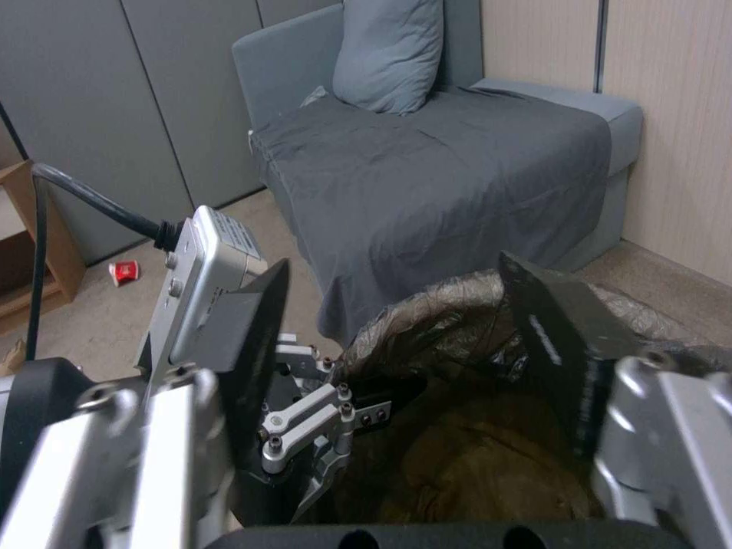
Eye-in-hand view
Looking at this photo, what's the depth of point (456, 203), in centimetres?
70.5
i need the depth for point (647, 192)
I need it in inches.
36.4
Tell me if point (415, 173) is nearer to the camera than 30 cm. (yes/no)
no
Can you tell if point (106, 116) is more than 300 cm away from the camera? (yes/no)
no
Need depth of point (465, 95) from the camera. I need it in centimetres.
114.5
